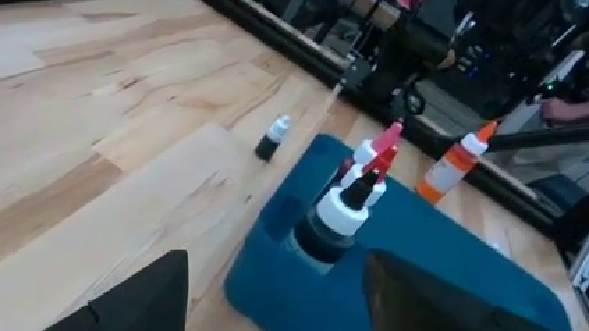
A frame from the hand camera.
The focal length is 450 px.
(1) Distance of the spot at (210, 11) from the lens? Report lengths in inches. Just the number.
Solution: 29.1
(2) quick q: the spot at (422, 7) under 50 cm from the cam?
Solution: No
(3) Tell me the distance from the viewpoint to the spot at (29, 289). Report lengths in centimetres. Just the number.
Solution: 22.0
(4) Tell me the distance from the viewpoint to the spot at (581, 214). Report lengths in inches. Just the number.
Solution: 29.0
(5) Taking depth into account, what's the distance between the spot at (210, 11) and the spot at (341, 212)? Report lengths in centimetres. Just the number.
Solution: 57.8
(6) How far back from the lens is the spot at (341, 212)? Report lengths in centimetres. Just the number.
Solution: 26.1
